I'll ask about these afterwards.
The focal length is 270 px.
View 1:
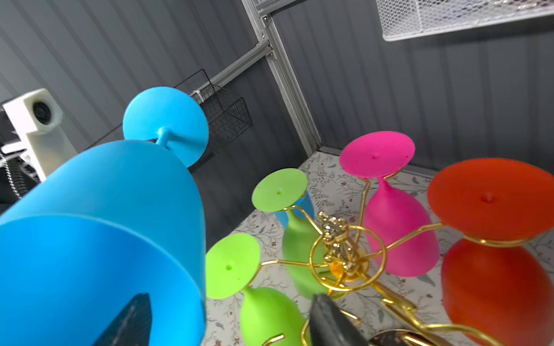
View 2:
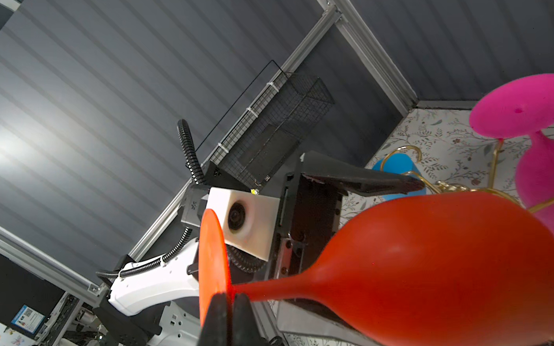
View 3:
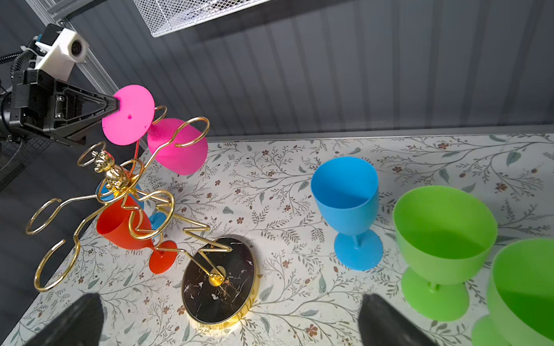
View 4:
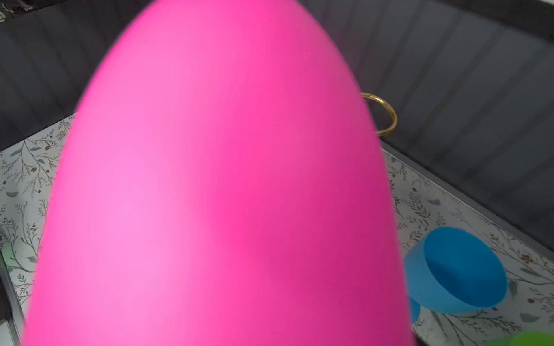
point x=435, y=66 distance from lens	52 cm.
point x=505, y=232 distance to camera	57 cm.
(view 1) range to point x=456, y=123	60 cm.
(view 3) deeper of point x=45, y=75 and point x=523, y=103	Point x=523, y=103.
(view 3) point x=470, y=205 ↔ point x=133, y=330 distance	57 cm.
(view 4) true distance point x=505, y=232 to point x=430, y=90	28 cm.
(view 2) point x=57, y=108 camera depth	56 cm.
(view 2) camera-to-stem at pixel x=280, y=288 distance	12 cm.
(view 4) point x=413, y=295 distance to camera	37 cm.
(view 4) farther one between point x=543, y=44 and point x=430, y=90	Point x=430, y=90.
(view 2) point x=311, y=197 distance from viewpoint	24 cm.
